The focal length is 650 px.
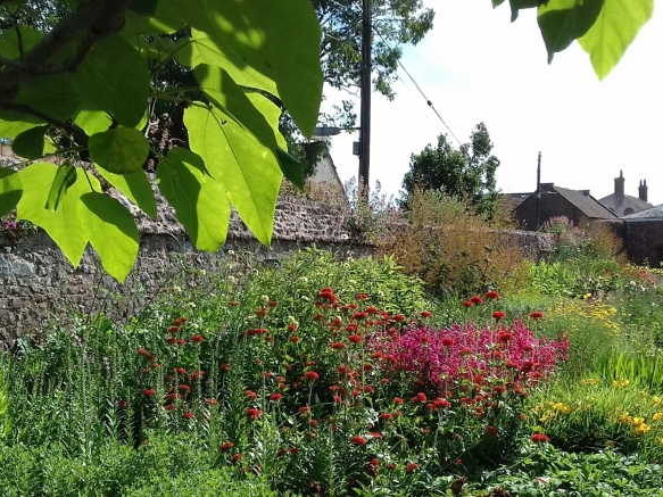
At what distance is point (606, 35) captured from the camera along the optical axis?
0.40m

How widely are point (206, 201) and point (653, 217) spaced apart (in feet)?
106

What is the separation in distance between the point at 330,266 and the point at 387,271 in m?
1.31

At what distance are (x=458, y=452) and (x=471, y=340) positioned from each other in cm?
158

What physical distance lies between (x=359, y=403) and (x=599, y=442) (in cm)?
189

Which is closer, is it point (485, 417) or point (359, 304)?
point (485, 417)

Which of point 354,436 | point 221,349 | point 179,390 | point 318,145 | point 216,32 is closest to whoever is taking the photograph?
point 216,32

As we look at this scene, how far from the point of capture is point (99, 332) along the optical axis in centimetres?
523

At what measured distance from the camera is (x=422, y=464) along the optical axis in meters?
3.62

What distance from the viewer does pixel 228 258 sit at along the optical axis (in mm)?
6899

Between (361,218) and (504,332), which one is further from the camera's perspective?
(361,218)

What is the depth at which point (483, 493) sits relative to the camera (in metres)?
3.42

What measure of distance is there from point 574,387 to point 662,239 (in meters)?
25.7

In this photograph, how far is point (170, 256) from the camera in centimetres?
644

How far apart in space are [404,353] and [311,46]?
181 inches

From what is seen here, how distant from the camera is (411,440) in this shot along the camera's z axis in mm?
4211

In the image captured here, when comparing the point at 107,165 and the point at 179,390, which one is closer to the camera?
the point at 107,165

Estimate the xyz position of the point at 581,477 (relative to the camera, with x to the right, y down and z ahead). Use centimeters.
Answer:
(141, 130, 379)

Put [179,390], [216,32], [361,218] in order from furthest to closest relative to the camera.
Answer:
[361,218]
[179,390]
[216,32]

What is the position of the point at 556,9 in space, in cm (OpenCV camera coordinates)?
(13, -14, 38)

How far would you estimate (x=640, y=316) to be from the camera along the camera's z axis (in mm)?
10052

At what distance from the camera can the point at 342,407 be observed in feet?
12.4

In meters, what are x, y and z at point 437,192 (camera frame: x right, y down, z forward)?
(2.08, -1.10, 13.05)
